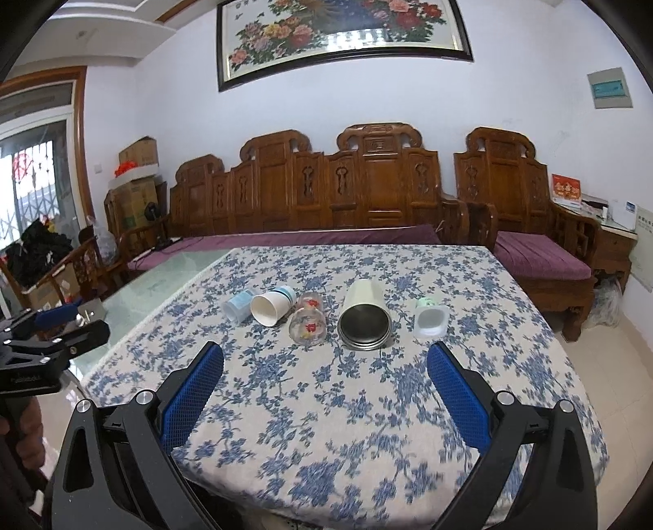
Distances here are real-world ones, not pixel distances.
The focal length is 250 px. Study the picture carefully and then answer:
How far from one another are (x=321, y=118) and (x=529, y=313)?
60.97 inches

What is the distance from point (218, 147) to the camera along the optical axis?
164.4cm

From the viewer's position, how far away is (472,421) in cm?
6.6

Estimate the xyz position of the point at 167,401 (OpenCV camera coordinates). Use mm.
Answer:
(-55, 44, 67)

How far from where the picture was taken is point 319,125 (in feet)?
4.664

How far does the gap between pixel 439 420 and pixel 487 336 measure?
21.0 centimetres

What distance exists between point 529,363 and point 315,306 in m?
0.411

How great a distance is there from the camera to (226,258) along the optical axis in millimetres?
906

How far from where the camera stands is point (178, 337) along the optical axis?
1.589ft

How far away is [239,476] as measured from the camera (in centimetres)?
21.9

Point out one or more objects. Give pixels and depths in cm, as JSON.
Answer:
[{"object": "tumbler", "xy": [364, 314], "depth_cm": 40.5}]

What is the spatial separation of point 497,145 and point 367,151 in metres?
0.847

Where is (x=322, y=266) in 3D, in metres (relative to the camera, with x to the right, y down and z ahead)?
(-0.008, -0.025, 0.749)

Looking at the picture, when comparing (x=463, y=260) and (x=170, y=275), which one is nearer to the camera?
(x=463, y=260)

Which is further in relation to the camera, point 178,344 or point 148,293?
point 148,293

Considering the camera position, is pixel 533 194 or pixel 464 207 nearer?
pixel 464 207

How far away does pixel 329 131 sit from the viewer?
142.1cm

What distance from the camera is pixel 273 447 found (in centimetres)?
26.0
